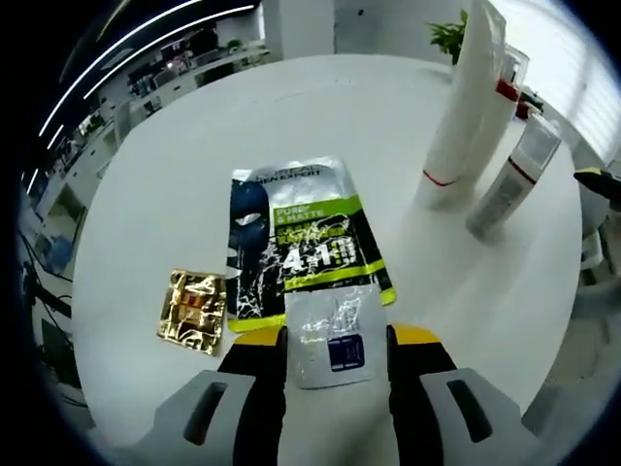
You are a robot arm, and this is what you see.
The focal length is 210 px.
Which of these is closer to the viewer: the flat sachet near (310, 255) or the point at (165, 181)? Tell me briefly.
The flat sachet near (310, 255).

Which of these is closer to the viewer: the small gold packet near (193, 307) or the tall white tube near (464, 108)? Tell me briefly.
The tall white tube.

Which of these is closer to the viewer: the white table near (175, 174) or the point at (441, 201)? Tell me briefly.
The point at (441, 201).

